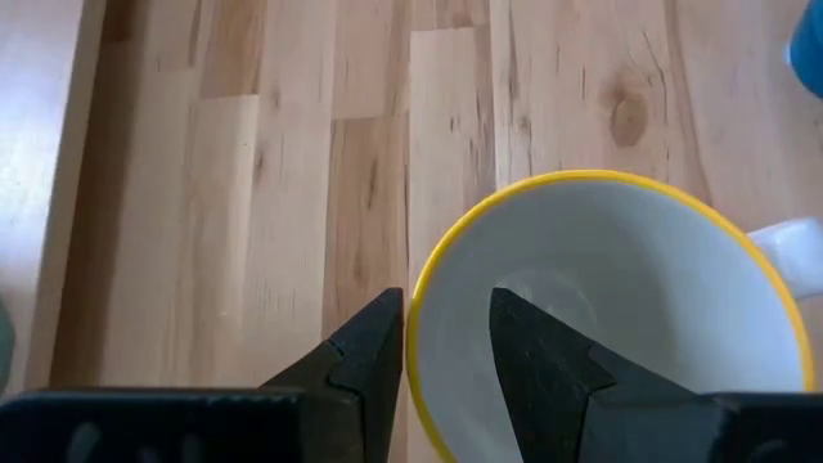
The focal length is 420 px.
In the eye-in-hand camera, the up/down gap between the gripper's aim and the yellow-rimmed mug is 2.1 cm up.
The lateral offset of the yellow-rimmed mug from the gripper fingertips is 4.1 cm right.
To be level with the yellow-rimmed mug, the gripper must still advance 0.6 cm.
